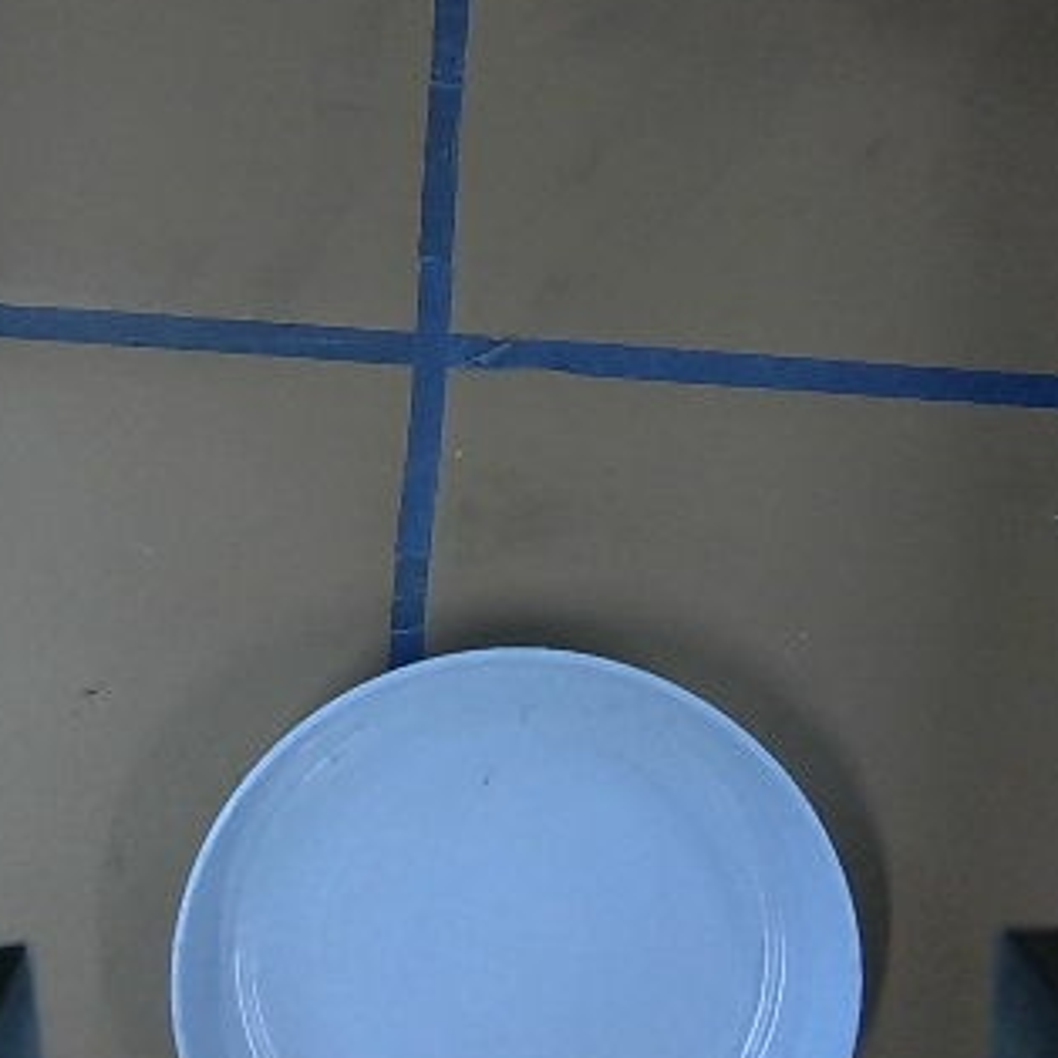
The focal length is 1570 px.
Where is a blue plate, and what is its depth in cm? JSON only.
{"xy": [520, 945], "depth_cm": 48.1}
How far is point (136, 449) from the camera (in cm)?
47.0
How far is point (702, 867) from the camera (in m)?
0.479
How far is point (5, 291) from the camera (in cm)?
46.6
